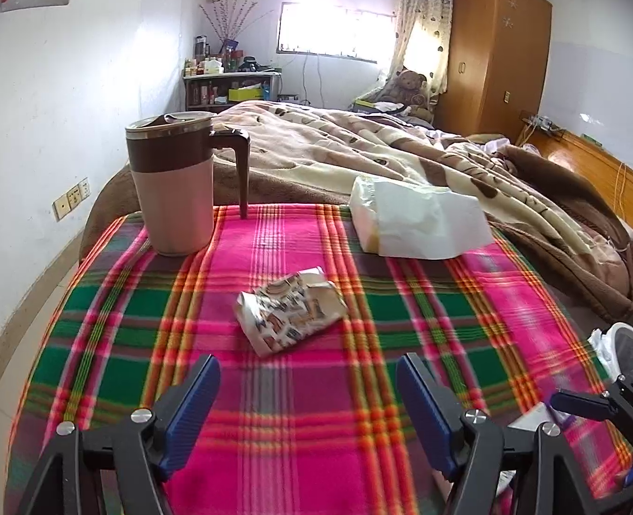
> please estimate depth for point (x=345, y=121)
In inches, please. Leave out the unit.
45
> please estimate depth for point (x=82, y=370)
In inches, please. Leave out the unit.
6
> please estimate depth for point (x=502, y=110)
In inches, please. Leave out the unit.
61
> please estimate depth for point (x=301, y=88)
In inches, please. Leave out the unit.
87
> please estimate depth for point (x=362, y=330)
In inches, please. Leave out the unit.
9
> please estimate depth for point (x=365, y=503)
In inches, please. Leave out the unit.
5
